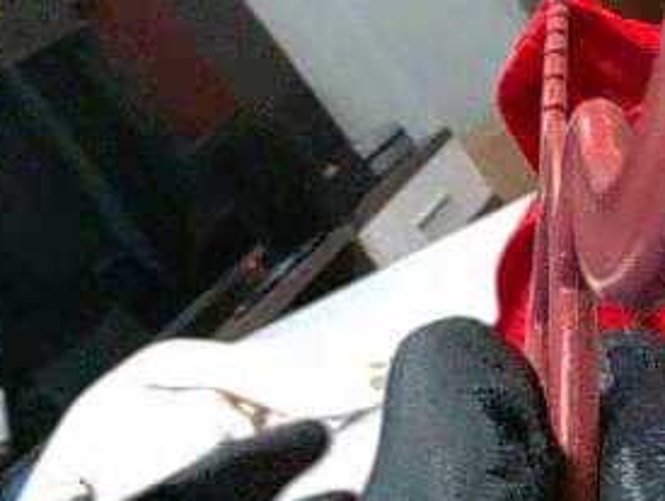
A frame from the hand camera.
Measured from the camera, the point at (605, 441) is 72 mm away.
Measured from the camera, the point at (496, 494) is 64 mm away.
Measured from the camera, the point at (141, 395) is 802 mm away.
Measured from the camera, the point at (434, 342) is 83 mm away.
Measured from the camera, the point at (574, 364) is 75 mm away.
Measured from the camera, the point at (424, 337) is 86 mm away.
